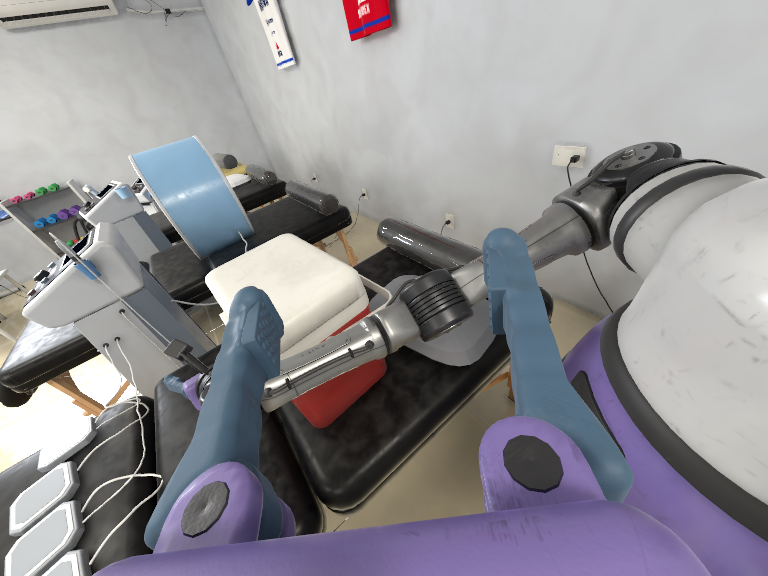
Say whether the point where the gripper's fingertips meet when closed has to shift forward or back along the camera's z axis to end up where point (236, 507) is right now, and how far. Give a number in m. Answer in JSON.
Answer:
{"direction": "back", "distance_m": 0.080}

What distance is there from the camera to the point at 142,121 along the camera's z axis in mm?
3837

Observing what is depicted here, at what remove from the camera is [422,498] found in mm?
1077

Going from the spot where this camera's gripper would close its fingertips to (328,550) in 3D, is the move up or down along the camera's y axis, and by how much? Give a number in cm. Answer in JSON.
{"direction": "down", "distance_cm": 3.8}

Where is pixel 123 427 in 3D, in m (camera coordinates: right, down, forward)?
(-0.757, 0.405, 0.814)

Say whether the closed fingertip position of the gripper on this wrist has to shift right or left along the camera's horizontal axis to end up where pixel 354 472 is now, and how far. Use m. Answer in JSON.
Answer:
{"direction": "left", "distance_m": 0.059}

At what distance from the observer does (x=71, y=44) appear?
10.656 feet

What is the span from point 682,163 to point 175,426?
1147mm

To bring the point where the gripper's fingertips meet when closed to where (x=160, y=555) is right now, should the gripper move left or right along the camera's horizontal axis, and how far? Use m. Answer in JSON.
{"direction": "left", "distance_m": 0.031}

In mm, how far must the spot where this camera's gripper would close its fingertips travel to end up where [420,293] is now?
295

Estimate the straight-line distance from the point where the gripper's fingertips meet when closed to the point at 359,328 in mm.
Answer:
301

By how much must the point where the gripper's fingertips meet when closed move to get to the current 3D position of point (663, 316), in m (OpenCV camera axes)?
(0.251, 0.028, 0.112)

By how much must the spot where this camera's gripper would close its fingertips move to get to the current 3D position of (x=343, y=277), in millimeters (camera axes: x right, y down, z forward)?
(-77, -19, 427)

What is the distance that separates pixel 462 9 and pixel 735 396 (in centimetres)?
174.5

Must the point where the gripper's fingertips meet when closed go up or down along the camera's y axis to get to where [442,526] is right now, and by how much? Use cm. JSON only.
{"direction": "down", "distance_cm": 3.5}

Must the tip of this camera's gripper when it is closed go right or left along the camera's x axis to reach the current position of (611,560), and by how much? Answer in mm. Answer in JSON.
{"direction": "right", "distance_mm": 29}

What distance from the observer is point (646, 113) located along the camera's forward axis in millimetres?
993

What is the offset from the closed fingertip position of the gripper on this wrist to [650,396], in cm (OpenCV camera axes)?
(25.5, 10.5, 12.8)

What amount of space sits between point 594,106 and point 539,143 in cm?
24.5

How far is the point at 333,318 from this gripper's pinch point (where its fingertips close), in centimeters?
43.6
